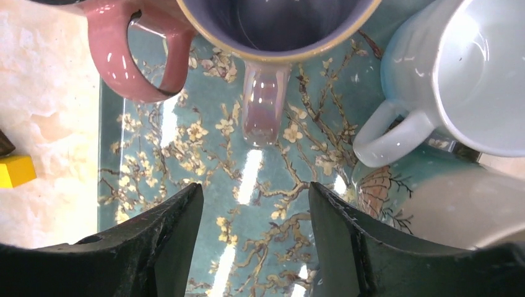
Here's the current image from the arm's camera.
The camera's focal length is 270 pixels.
**Question:** As the camera sees it, are both 'the gripper isn't right of the pink mug' and 'the pink mug isn't left of the gripper' true?
1: no
2: yes
**Answer:** 1

**Question:** If the pink mug stays put and the yellow block at column 17, row 168 is nudged so they touch, which way is the yellow block at column 17, row 168 nudged, right or left, as the camera sees it?
1: left
2: right
**Answer:** 2

**Question:** After applying np.flipud to the image, which would appear higher, the yellow block at column 17, row 168 or the pink mug?
1: the yellow block
2: the pink mug
**Answer:** 1

**Question:** Would you need to subtract from the yellow block at column 17, row 168's x-coordinate to reach the centre's x?
1: no
2: yes
**Answer:** 1

